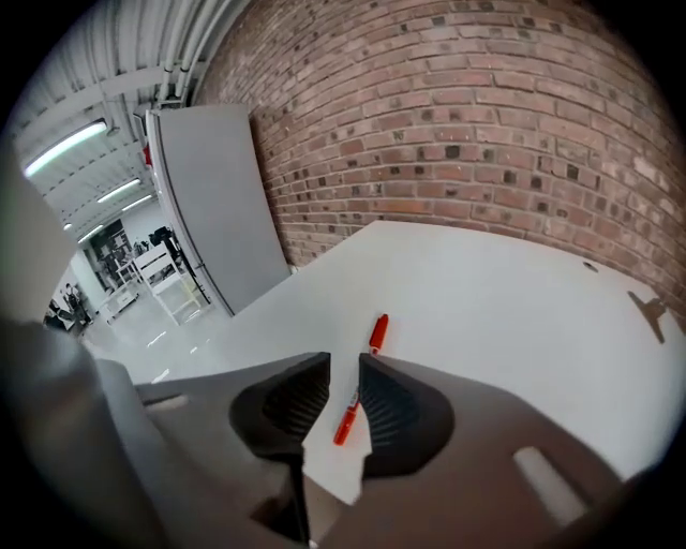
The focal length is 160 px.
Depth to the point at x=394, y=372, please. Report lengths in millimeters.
~78 millimeters
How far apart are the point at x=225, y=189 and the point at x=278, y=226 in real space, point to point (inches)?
~18.1 inches
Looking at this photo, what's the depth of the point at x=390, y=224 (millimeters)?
~545 millimeters
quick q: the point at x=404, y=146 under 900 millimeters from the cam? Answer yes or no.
yes
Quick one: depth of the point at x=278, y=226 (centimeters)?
~112.0 centimeters
